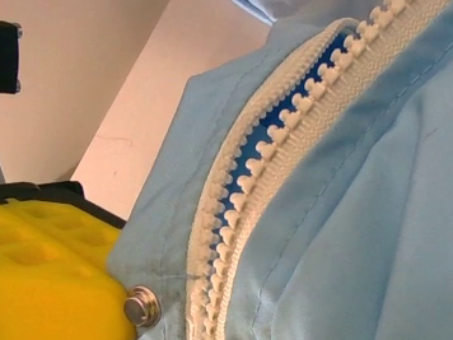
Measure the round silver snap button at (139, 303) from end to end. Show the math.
Actual span ≈ 1.0 cm
Edges: (131, 288), (151, 327)
Span in pixels = √((151 - 131)² + (327 - 288)²) = 44 px
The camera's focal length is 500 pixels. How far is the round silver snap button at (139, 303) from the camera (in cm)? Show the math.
Depth = focal length × actual span / span in pixels = 500 × 1.0 / 44 = 11.4 cm
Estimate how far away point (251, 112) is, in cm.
9.5
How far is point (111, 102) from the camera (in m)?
0.607
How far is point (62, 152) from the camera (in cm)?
60.5
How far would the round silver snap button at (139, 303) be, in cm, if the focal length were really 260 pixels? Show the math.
Depth = focal length × actual span / span in pixels = 260 × 1.0 / 44 = 5.9 cm
